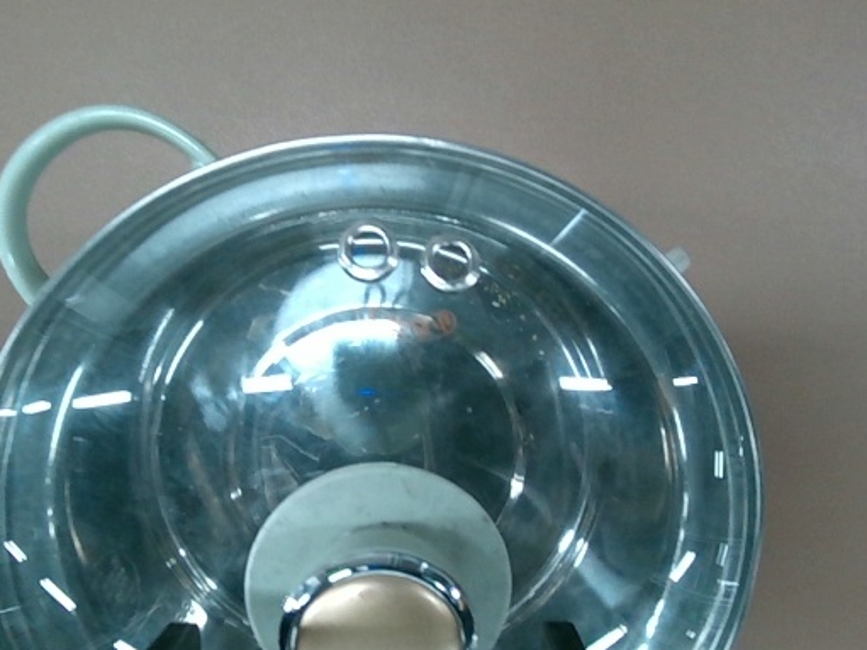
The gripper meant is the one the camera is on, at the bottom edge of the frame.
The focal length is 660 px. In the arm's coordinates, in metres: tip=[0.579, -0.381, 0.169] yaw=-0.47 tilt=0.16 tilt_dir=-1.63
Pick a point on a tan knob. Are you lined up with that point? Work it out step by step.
Tan knob: pixel (377, 645)
Where the gripper would land: (371, 642)
Gap right in the picture ≈ 0.002 m
Gap up in the picture ≈ 0.008 m
Picture right, in the arm's axes = (cos(yaw), sin(yaw)) = (cos(-0.47), sin(-0.47)) = (0.892, -0.453)
Picture up, in the arm's axes = (-sin(yaw), cos(yaw)) = (0.453, 0.892)
Move = gap right · picture right + gap up · picture up = 0.002 · (0.892, -0.453) + 0.008 · (0.453, 0.892) = (0.005, 0.006) m
Goal = tip + move = (0.579, -0.381) + (0.005, 0.006) = (0.584, -0.375) m
Distance to move = √(0.005² + 0.006²) = 0.008 m
Lined up (within 0.02 m)? 0.008 < 0.02, so yes
